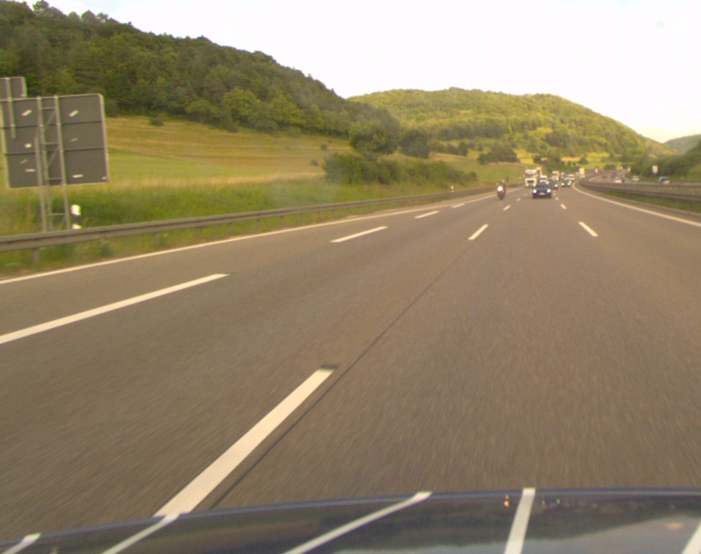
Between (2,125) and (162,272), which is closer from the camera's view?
(162,272)

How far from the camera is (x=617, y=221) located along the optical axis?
845 inches

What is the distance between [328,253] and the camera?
15673mm

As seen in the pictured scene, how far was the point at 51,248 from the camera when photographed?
15.5 meters

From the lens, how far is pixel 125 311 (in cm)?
973

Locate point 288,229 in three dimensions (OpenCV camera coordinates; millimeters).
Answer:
(-2158, -1994, 25819)

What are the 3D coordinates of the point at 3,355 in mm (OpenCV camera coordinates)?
(-3408, 728, 7830)

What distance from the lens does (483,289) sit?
9.20 m

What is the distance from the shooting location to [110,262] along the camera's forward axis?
16420 millimetres

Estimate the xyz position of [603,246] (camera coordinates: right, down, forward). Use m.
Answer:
(6.23, -0.65, 13.74)

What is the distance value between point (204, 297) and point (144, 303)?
0.80 m

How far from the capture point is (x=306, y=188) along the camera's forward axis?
43.6m

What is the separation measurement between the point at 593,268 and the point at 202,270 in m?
8.11

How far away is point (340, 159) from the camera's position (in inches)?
2082

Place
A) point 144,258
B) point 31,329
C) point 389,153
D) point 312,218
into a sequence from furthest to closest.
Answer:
point 389,153 > point 312,218 > point 144,258 > point 31,329

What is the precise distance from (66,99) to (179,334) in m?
13.8

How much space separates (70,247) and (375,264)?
719cm

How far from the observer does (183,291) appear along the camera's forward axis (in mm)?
11248

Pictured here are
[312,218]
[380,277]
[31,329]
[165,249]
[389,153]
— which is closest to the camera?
[31,329]

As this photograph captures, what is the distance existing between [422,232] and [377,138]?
41.2 meters

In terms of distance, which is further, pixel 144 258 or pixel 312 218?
pixel 312 218

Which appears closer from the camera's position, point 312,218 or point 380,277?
point 380,277

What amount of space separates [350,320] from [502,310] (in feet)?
6.23
